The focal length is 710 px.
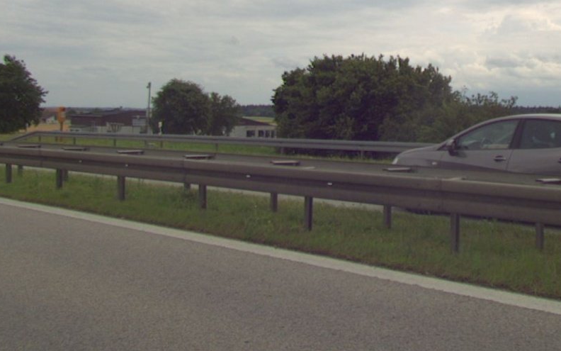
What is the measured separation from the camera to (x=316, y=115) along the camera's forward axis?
39080mm

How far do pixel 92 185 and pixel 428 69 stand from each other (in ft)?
90.7

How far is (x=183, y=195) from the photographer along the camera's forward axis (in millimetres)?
12069

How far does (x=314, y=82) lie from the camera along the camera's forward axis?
4002 cm

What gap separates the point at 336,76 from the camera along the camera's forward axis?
38.8m

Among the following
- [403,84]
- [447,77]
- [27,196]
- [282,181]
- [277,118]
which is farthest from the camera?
[277,118]

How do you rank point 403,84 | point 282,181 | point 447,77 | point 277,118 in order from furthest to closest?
point 277,118
point 447,77
point 403,84
point 282,181

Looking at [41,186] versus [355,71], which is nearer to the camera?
[41,186]

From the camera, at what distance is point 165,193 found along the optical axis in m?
12.1

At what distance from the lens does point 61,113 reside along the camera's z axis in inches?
1629

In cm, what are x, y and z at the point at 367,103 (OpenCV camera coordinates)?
(467, -375, 3710)

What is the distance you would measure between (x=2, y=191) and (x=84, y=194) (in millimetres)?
1736

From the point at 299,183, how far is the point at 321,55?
108 feet

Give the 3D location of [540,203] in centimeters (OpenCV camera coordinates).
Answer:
(222, 23, 591)

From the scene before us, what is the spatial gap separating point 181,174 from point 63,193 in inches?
146

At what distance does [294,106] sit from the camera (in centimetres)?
4449

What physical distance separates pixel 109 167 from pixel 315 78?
93.7 ft

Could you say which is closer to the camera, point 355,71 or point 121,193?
point 121,193

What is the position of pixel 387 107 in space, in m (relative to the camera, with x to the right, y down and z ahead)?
(5.52, -3.42, 35.87)

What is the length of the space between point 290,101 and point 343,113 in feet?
27.9

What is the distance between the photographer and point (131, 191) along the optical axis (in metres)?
12.7

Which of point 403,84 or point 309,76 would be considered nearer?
point 403,84

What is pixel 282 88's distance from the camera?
41.7 meters
